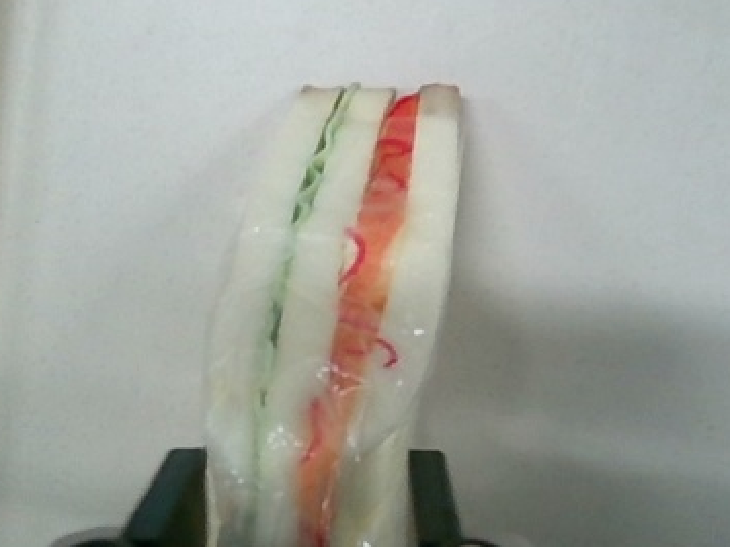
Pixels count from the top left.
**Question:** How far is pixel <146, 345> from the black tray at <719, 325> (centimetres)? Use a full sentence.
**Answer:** The camera can't see the black tray from here.

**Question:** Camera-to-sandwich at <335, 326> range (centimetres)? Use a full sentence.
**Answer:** From where the picture was taken, the sandwich at <335, 326> is about 15.6 centimetres away.

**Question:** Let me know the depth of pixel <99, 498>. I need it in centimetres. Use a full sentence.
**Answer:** The depth of pixel <99, 498> is 25.1 centimetres.

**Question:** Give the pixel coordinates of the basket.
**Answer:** The camera can't see the basket from here.

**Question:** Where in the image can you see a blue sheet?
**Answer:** I'd need a view that shows the blue sheet, and this one doesn't.

